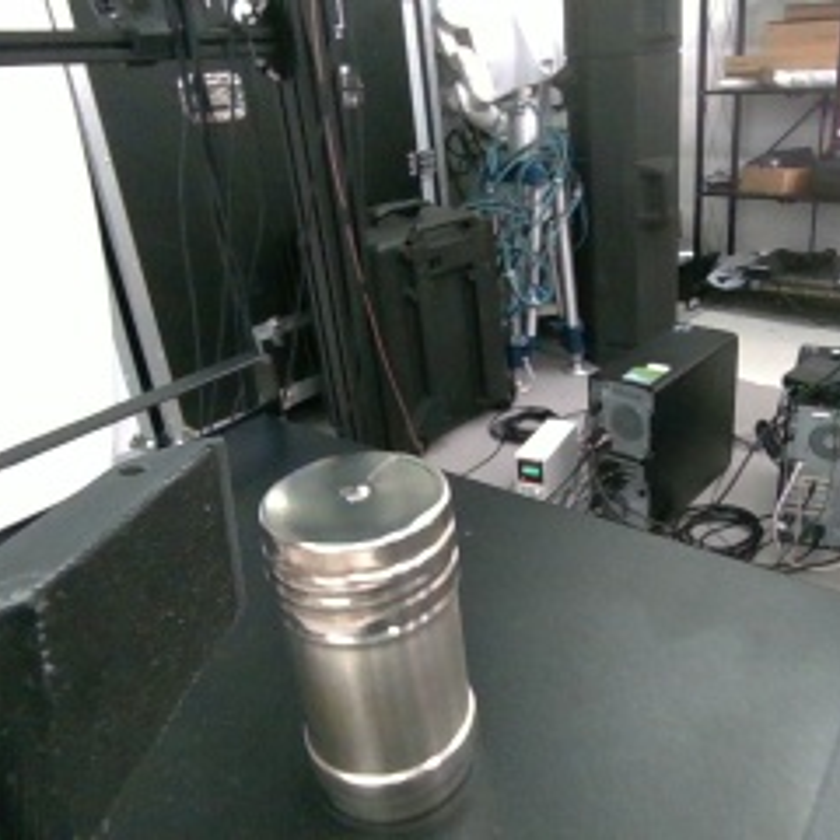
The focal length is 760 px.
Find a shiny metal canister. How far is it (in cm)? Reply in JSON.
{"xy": [358, 516], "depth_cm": 15.6}
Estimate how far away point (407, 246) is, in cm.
186.7
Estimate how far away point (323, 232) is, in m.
1.258
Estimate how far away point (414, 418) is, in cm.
200.4
